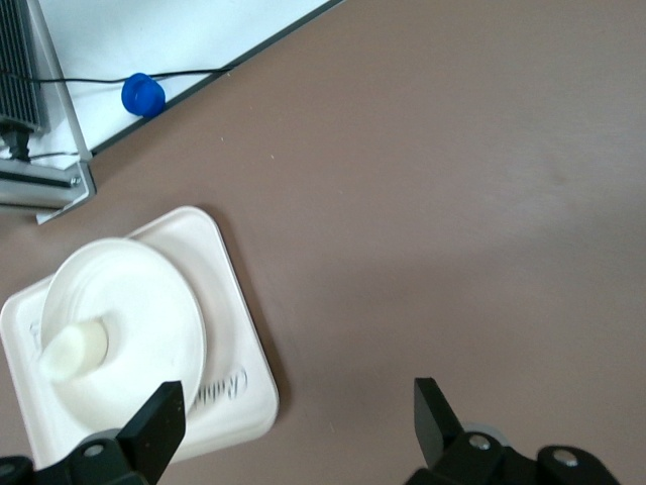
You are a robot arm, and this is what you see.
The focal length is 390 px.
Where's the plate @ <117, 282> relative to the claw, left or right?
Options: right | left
left
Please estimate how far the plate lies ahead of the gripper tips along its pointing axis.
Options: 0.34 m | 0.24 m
0.24 m
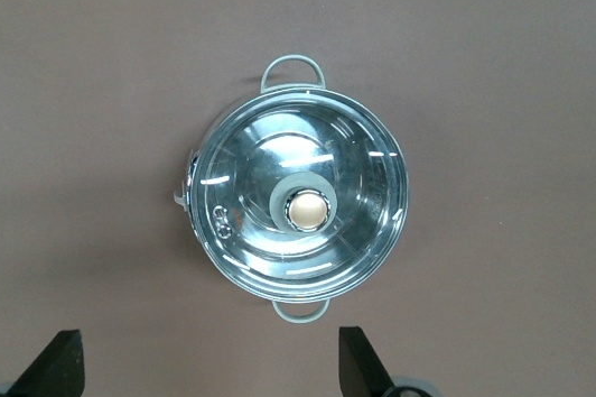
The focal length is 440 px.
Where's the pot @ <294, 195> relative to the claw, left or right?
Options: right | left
right
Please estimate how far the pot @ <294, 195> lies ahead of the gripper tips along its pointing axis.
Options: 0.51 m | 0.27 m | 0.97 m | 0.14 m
0.27 m
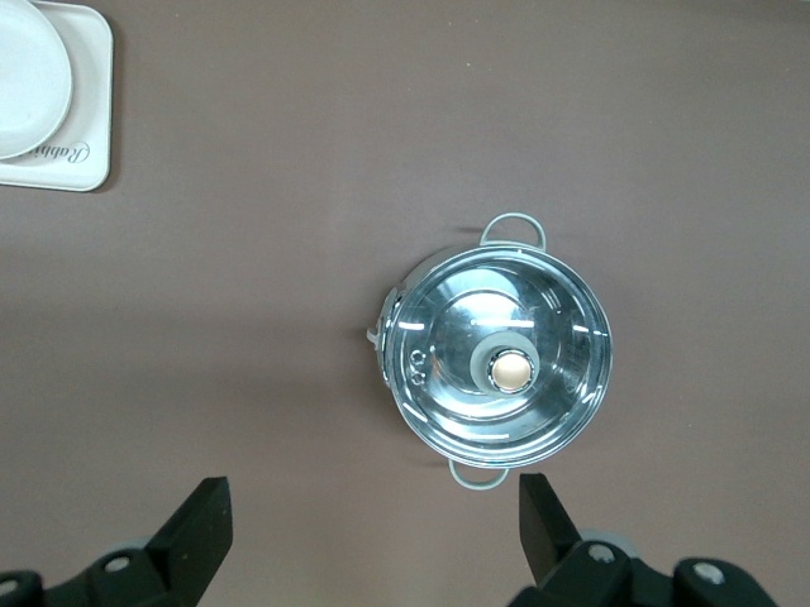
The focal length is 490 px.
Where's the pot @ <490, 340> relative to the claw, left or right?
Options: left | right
right
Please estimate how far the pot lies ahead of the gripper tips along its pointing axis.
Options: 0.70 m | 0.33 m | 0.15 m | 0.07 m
0.33 m
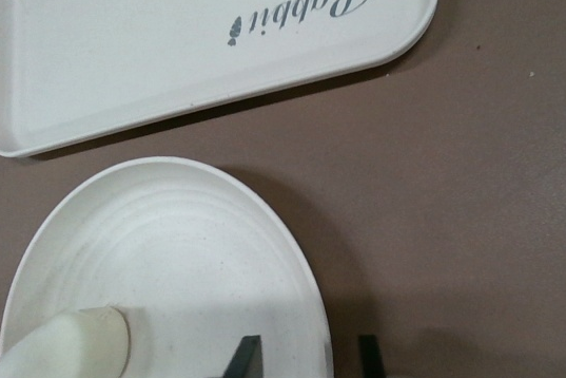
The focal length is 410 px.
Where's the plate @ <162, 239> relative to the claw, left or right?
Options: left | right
left
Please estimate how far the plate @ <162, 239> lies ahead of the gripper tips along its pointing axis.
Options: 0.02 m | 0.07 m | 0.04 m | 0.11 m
0.07 m
